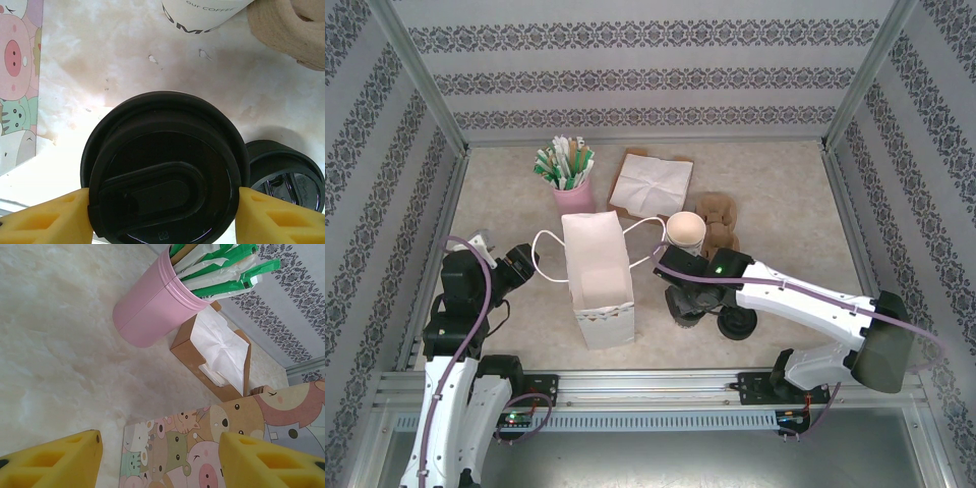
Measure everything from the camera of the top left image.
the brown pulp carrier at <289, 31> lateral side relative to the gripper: right
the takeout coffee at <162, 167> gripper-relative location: 0.001 m left, 0.018 m up, 0.001 m forward
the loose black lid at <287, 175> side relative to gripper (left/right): right
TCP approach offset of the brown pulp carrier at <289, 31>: 0.072 m
